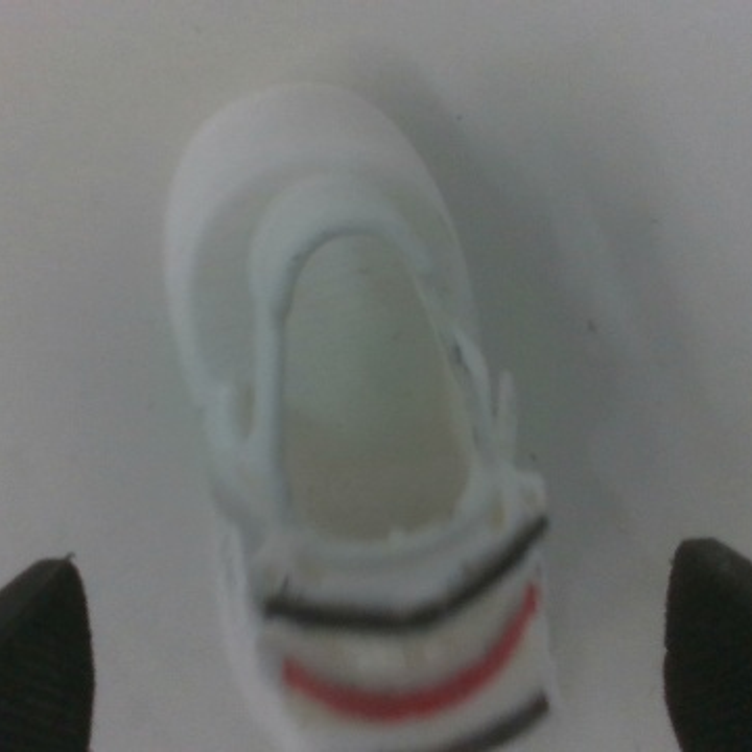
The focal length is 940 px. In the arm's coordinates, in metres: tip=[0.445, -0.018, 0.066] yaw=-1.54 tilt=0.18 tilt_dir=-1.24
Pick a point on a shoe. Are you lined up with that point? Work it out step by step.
Shoe: at (360, 418)
Spot straight below the gripper: (331, 460)
Offset right in the picture ≈ 0.006 m
Offset up in the picture ≈ 0.006 m
Picture right, in the arm's axes = (cos(yaw), sin(yaw)) = (cos(-1.54), sin(-1.54)) = (0.031, -1.000)
Picture up, in the arm's axes = (-sin(yaw), cos(yaw)) = (1.000, 0.031)
Move = offset right × picture right + offset up × picture up = 0.006 × (0.031, -1.000) + 0.006 × (1.000, 0.031) = (0.006, -0.006) m
Goal = tip + move = (0.445, -0.018) + (0.006, -0.006) = (0.451, -0.024) m
Distance to move = √(0.006² + (-0.006)²) = 0.008 m
Lined up (within 0.02 m)? 0.008 < 0.02, so yes
